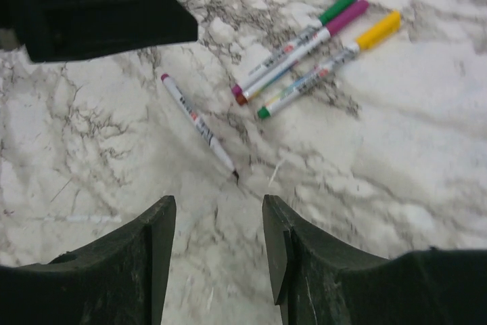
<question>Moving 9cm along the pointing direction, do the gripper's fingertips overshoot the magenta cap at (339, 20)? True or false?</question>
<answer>False.</answer>
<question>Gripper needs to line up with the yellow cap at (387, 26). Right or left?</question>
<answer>Right.</answer>
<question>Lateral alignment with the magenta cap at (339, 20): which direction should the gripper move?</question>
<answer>Right.</answer>
